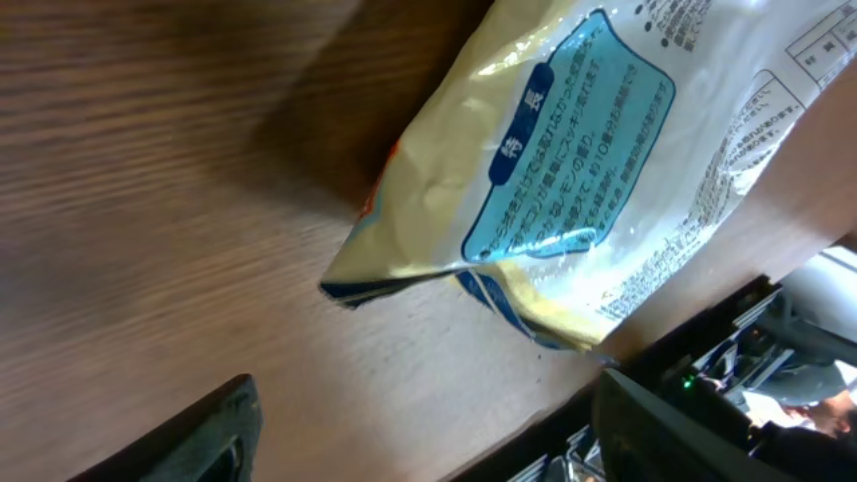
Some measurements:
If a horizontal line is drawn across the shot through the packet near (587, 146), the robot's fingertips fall below it.
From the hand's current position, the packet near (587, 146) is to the right.
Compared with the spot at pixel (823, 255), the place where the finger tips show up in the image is lower.
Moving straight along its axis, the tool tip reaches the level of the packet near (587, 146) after 24 millimetres.
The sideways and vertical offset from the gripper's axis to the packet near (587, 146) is 35 millimetres right and 49 millimetres up.
